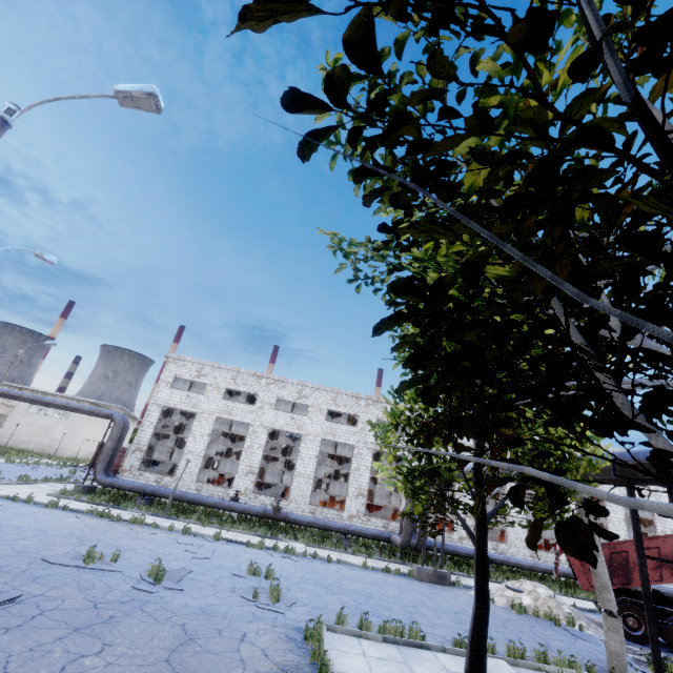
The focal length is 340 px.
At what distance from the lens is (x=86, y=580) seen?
8.88 meters

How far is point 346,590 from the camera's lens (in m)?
12.7

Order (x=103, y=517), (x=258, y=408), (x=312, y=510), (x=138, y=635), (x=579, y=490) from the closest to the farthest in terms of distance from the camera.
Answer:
(x=579, y=490), (x=138, y=635), (x=103, y=517), (x=312, y=510), (x=258, y=408)

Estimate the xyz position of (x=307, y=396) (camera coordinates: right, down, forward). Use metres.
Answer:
(-2.56, 5.35, 29.77)

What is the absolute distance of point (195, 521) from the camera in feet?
65.0

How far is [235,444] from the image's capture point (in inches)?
1719

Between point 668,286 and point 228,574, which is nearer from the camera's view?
point 668,286

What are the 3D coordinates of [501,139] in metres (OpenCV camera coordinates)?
(1.03, -1.23, 2.10)

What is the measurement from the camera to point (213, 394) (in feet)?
94.7

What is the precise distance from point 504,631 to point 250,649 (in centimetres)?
952

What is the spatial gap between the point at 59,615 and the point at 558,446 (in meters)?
10.2

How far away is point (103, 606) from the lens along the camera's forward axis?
7.72 meters

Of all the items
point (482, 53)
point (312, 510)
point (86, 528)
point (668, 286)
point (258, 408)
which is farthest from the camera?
point (258, 408)

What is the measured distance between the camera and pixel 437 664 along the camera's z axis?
820 cm

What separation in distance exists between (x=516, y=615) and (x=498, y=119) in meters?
18.5

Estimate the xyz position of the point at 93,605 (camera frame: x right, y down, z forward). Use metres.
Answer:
(-5.55, 6.12, 7.67)

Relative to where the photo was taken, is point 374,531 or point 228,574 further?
point 374,531

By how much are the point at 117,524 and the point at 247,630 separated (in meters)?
11.5

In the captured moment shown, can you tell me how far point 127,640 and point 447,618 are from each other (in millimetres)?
10274

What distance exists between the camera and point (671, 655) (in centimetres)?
1260

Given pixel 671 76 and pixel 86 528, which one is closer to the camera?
pixel 671 76

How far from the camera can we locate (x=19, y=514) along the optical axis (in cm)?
1400

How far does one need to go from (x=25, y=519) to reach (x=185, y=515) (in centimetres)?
812
